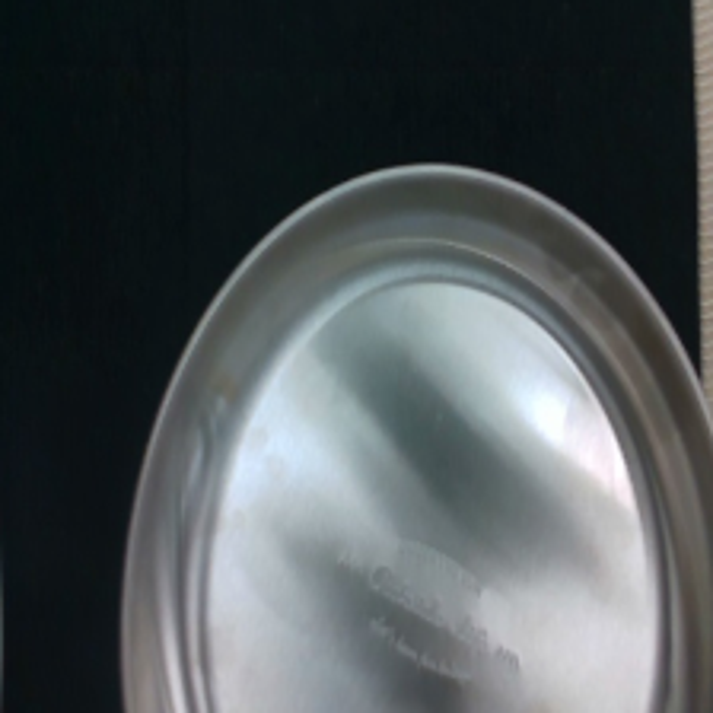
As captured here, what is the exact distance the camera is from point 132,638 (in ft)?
0.71

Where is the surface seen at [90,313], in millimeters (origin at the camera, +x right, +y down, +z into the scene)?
(-79, -8, 226)

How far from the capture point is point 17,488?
224 mm

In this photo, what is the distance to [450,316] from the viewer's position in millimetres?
225

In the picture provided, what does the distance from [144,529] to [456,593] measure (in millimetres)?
88

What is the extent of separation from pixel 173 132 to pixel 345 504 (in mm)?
87

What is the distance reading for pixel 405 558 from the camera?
0.22m

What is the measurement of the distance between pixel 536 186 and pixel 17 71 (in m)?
0.15

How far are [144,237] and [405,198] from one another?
2.98 inches

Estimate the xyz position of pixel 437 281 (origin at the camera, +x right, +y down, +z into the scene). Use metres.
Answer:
(0.020, -0.015, 0.225)

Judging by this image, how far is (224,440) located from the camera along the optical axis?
0.22 meters

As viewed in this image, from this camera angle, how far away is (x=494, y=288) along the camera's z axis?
8.86 inches

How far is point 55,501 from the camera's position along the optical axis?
22.4cm

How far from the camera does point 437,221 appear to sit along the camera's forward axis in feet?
0.72

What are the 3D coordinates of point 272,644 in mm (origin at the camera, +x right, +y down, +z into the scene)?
(-27, 54, 223)

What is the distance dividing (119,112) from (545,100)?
123 millimetres

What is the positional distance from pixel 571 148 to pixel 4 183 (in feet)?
0.54

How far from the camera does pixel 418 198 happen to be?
217 millimetres
